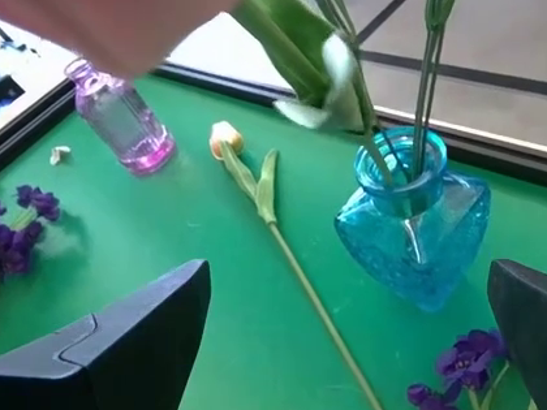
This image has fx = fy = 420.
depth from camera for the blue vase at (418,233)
I'd estimate 8.1 inches.
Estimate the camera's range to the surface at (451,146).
Depth: 13.4 inches.
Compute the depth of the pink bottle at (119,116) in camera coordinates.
Maybe 17.7 inches.
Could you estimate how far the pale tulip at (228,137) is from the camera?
About 17.3 inches from the camera.
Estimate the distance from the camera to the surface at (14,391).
Around 1.9 inches.
